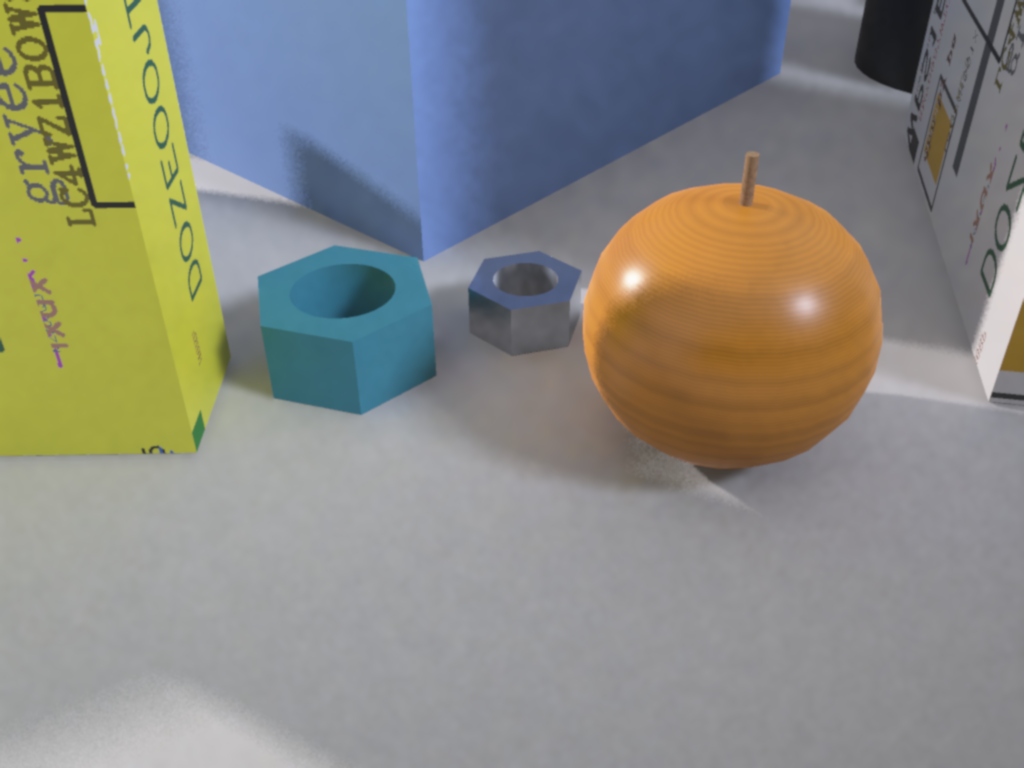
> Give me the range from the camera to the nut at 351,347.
About 222 millimeters.
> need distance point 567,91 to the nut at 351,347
About 130 millimeters.
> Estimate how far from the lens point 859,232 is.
About 302 millimeters.
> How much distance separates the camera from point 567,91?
About 310 millimeters.
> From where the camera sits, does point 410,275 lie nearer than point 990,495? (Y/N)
N.
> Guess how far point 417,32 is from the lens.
About 254 millimeters.
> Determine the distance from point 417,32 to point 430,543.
About 130 millimeters.
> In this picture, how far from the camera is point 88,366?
About 208 millimeters.
